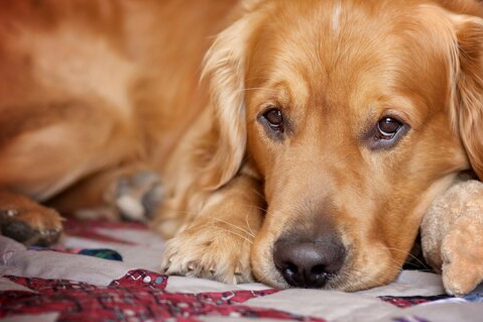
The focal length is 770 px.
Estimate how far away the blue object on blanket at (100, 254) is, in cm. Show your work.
Edges: (78, 251), (122, 258)
Actual size ≈ 16.6 cm
Apparent size = √((122 - 78)² + (258 - 251)²) = 45 px
Depth = focal length × actual size / apparent size = 770 × 16.6 / 45 = 284.0 cm
